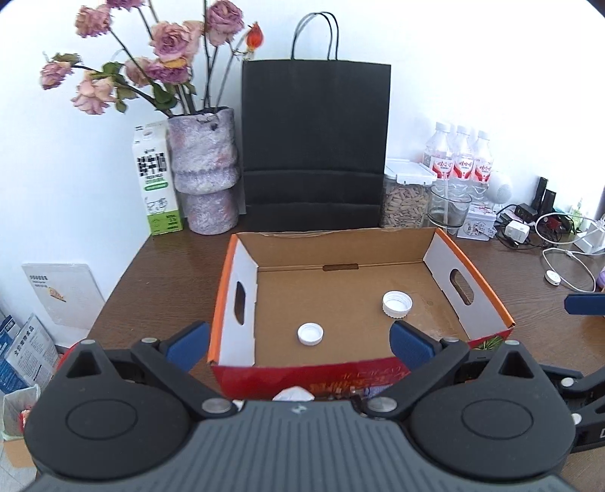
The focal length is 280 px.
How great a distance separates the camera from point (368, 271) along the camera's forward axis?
44.6 cm

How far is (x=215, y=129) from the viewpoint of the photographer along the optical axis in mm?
427

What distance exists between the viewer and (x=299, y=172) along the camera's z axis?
0.486 metres

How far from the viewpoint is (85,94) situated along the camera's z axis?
0.268m

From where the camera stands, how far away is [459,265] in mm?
365

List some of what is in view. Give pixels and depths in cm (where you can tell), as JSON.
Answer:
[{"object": "black bag", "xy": [316, 144], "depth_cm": 45.9}, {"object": "cardboard box", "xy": [265, 363]}]

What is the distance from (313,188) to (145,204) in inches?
13.39

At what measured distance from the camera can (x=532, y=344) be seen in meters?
0.294

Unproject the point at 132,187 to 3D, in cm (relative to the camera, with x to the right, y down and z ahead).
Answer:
(-41.0, -16.1, 59.0)

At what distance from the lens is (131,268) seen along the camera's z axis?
1.488 feet

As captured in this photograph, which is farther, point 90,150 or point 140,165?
point 90,150

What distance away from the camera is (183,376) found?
0.069m

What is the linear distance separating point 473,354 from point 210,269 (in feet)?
1.404

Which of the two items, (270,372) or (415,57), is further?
(415,57)

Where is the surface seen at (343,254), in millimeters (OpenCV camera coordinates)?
(67, 2, 441)

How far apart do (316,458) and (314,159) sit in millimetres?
476

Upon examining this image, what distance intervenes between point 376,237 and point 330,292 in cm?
11.3

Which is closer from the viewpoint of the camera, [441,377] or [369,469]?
[369,469]
